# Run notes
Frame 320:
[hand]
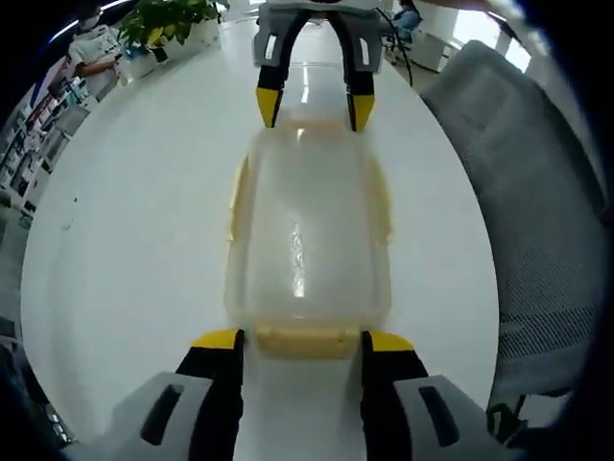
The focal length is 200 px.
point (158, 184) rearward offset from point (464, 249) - 27 mm
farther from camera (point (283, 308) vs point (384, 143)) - Point (384, 143)
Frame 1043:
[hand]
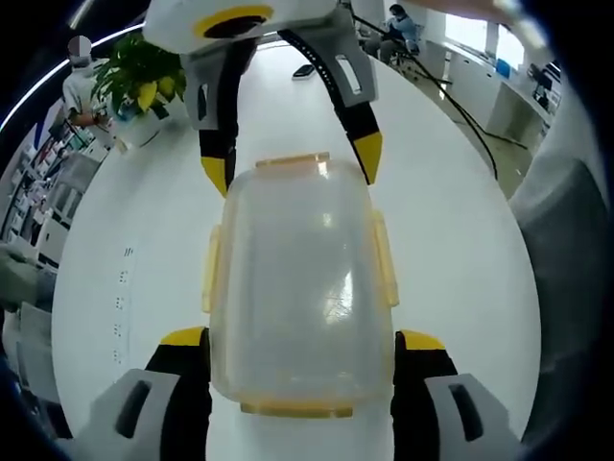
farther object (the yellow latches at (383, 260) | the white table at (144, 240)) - The white table
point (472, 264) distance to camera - 163 mm
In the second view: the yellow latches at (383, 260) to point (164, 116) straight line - 667 mm
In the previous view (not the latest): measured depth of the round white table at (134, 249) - 145 mm
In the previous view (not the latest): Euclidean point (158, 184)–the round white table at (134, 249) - 73 mm
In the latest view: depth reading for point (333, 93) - 98 mm
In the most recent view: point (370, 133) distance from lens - 114 mm
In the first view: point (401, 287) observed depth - 133 mm
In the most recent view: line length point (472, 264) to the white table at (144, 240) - 437 mm
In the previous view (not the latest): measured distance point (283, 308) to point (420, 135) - 238 mm
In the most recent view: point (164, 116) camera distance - 418 mm
